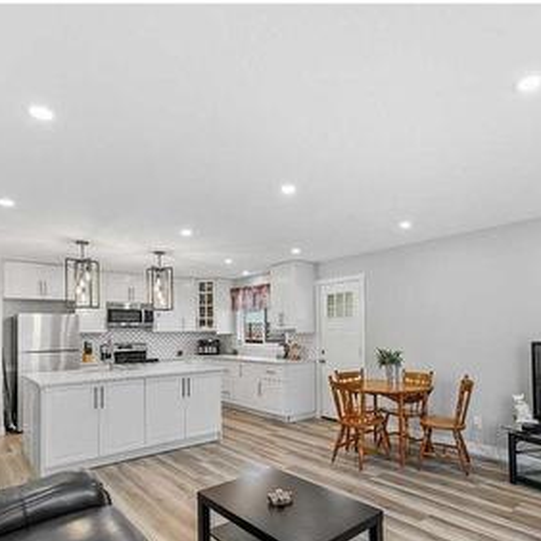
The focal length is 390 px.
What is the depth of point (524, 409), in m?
3.551
